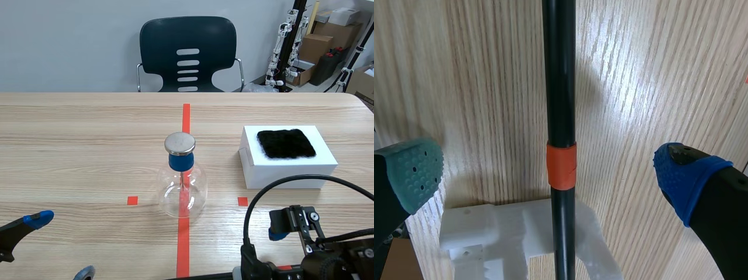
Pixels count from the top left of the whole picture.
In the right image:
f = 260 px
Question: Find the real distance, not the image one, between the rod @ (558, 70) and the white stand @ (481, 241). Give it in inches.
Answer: Looks like 3.6 inches.

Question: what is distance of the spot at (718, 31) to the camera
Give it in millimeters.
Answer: 130 millimeters or so.

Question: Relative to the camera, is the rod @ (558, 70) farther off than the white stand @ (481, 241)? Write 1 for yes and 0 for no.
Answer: 0

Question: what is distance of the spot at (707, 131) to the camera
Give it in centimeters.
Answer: Estimated at 16.5 centimeters.

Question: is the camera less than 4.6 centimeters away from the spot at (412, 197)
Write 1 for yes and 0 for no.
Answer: 0

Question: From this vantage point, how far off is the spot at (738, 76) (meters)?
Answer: Looks like 0.148 meters.

